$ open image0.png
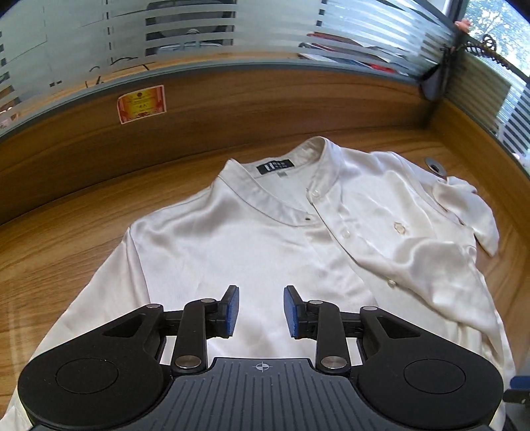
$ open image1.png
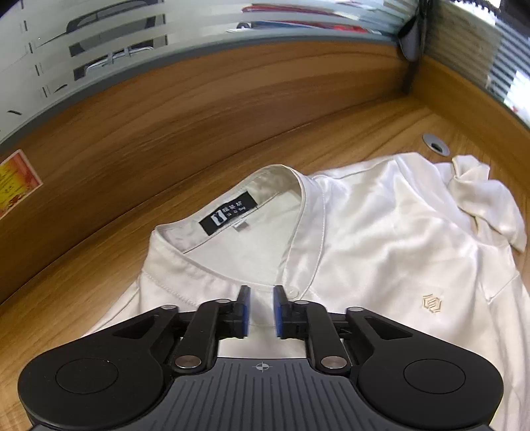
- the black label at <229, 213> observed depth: 22 cm.
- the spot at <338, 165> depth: 27 cm.
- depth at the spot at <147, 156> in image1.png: 20 cm.
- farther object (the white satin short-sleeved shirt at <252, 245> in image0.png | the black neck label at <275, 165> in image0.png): The black neck label.
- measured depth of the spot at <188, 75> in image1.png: 17 cm.
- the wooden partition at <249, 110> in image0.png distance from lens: 33 cm.
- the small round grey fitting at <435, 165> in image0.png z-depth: 44 cm.
